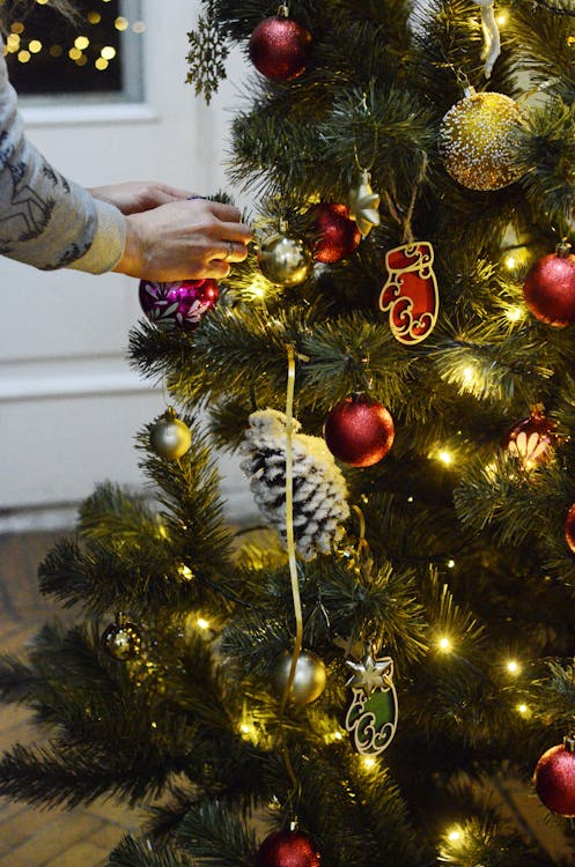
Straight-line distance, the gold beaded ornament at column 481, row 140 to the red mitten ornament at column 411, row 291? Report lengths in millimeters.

170 mm.

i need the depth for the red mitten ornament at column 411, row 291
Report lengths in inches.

59.8 in.

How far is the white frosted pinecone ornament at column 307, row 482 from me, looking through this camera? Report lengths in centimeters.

160.2 cm.

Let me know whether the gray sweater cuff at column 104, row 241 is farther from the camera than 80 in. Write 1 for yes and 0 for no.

0

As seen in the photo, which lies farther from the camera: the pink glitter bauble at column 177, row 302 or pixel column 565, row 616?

Pixel column 565, row 616.

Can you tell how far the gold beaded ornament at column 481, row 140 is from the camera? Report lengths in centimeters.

144.9 cm.

